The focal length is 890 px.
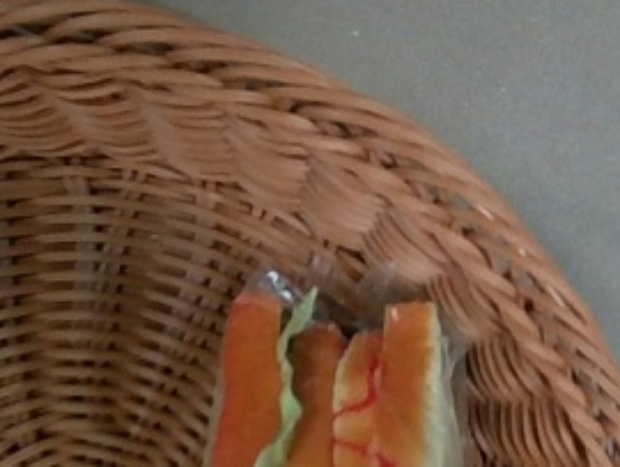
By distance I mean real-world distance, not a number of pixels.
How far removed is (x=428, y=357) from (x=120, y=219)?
0.085m

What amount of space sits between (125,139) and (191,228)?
2.7 cm

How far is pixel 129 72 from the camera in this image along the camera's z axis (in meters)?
0.192

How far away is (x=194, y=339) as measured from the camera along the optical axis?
9.31 inches

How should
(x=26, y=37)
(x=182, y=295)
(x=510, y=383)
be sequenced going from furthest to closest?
(x=182, y=295)
(x=510, y=383)
(x=26, y=37)

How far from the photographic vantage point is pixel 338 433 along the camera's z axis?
0.619 ft

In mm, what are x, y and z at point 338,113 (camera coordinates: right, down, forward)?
(6, -25, 186)

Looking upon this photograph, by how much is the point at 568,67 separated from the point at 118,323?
135 millimetres

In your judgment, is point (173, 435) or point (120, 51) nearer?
point (120, 51)

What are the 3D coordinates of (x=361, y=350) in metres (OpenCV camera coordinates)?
(0.012, 0.026, 0.201)

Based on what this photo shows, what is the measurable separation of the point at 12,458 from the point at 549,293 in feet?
0.479

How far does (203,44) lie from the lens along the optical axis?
18.8 centimetres

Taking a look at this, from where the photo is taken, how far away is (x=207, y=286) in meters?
0.232

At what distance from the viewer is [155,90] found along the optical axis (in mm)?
197

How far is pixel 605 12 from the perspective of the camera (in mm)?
232

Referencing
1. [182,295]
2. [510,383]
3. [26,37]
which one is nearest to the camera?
[26,37]

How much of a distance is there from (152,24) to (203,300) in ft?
0.244

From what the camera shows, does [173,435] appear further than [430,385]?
Yes

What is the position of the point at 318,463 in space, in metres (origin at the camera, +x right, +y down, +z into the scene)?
(0.002, 0.048, 0.188)

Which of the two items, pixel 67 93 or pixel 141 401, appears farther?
pixel 141 401

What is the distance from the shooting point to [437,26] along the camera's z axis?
0.235 m

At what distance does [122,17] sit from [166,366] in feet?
0.303

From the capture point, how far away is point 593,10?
0.762ft
